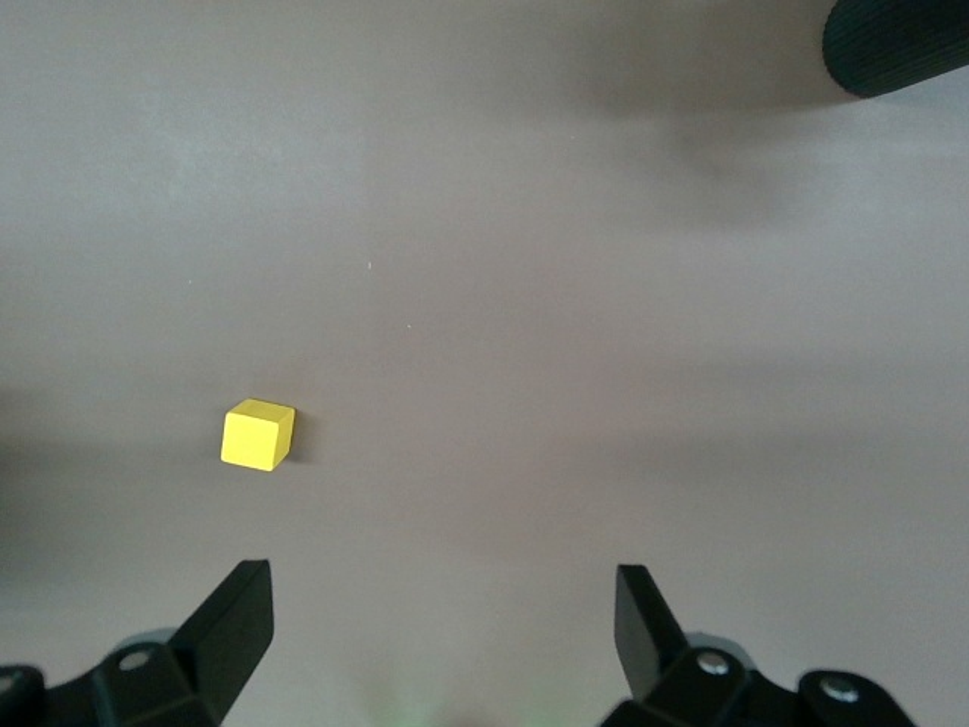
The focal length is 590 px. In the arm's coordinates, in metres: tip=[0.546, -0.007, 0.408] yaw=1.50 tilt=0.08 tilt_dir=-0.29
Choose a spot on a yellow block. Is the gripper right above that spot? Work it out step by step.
Yellow block: at (258, 438)
Spot straight below the gripper: (480, 345)
Error right in the image: about -0.205 m
Error up in the image: about -0.077 m
Image right, in the arm's axes = (cos(yaw), sin(yaw)) = (cos(1.50), sin(1.50)) = (0.071, 0.997)
Image up, in the arm's axes = (-sin(yaw), cos(yaw)) = (-0.997, 0.071)
Move = error right * image right + error up * image up = -0.205 * (0.071, 0.997) + (-0.077) * (-0.997, 0.071) = (0.062, -0.210) m
Target = tip + move = (0.546, -0.007) + (0.062, -0.210) = (0.608, -0.217) m
Distance to move = sqrt(0.062^2 + (-0.210)^2) = 0.219 m
Lined up (within 0.02 m)? 0.219 >= 0.02, so no
